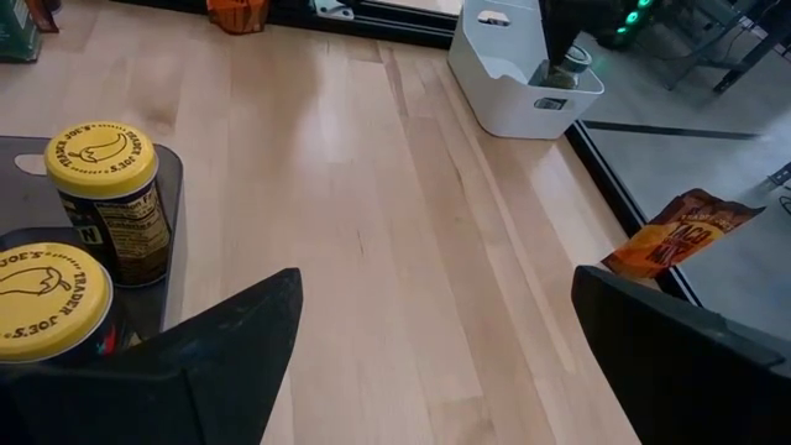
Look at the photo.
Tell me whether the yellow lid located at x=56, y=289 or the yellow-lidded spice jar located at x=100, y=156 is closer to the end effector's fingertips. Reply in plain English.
The answer is the yellow lid.

